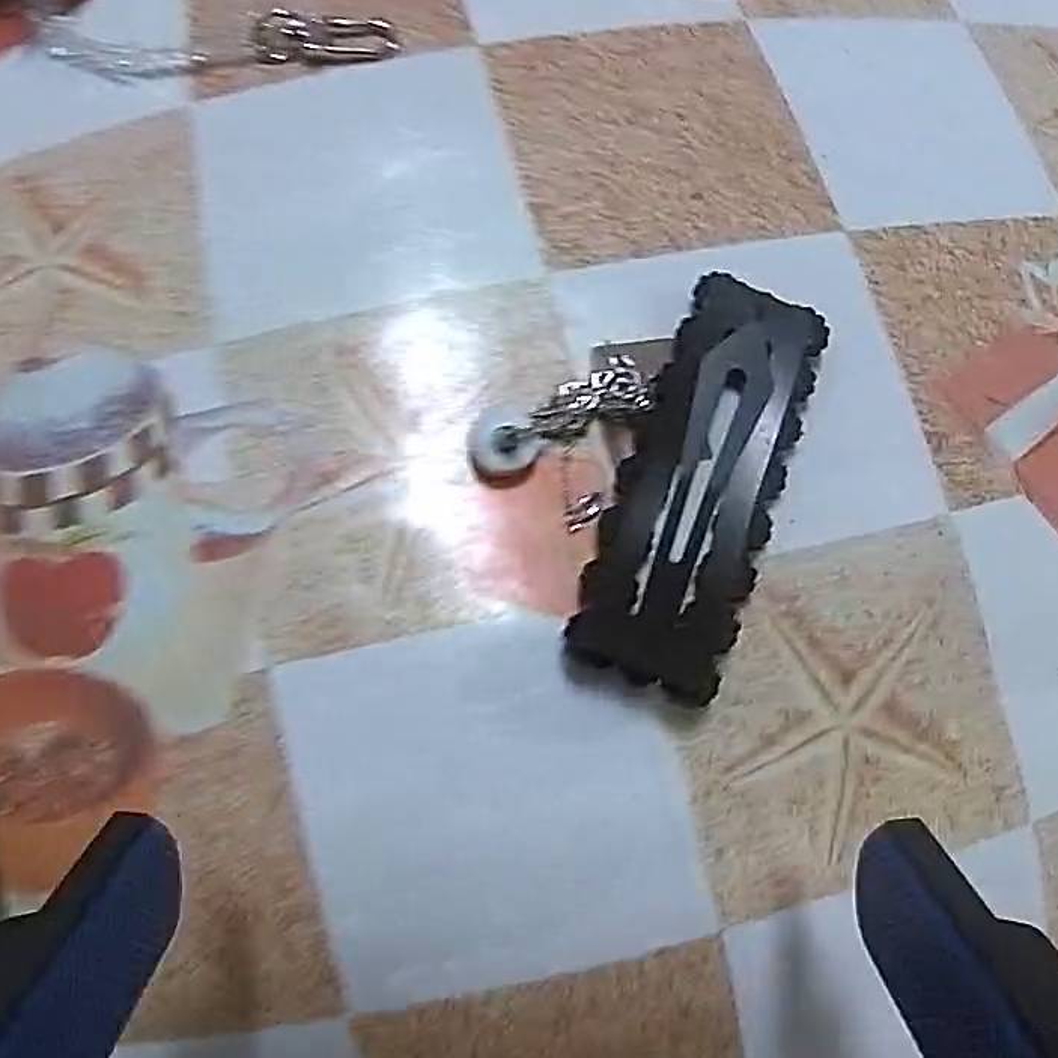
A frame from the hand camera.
**If this image were split down the middle into two tiles, which tile would hold the black hair clip, left or right?**
right

**Were the photo reflected across its horizontal midline, where would the black hair clip end up, right or left?**
right

